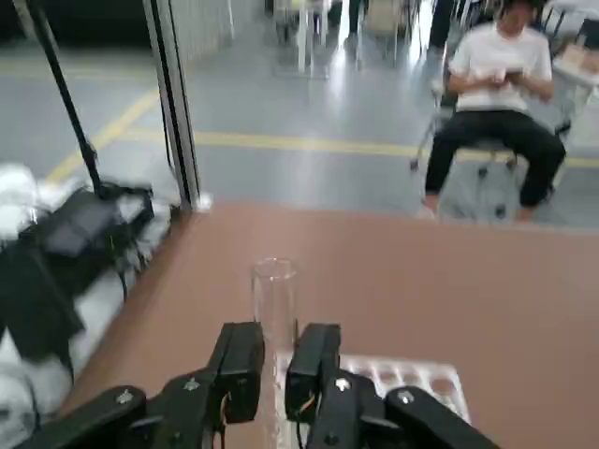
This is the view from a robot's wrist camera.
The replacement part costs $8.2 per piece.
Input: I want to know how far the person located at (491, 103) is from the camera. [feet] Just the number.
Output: 6.4
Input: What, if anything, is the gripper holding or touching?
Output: The gripper has a clear, transparent tube between its fingers.
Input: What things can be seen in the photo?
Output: There is a clear tube, a white rack with holes, a brown tabletop, black gripper fingers, a metal post, black equipment, chairs and a person in a white shirt.
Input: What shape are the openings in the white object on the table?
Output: Round
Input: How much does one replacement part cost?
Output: One replacement part costs $8.2.
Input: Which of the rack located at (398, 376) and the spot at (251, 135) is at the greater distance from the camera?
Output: spot at (251, 135)
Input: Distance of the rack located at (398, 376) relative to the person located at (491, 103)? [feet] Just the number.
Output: 6.5
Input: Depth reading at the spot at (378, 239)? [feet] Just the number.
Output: 2.6
